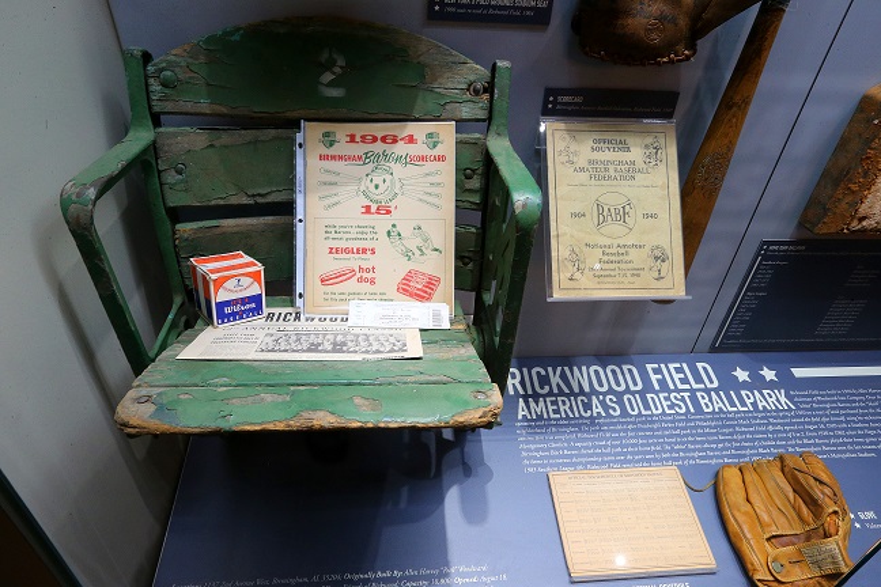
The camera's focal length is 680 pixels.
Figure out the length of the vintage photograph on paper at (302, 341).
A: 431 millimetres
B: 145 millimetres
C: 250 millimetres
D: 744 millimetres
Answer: C
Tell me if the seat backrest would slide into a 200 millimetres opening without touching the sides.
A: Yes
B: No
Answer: B
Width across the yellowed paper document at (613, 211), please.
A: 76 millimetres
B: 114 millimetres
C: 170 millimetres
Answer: C
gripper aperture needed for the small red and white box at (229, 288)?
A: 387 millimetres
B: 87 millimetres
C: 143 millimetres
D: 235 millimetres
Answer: B
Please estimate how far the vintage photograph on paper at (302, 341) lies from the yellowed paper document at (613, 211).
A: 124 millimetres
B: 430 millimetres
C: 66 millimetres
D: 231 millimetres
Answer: B
